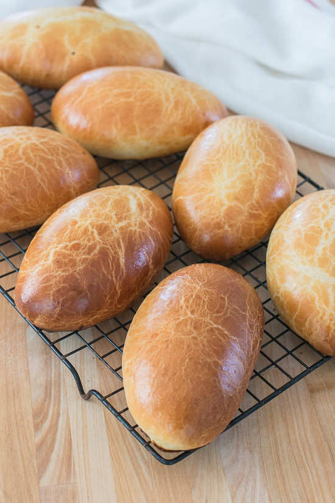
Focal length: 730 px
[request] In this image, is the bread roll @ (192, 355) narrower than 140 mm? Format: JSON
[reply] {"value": true}
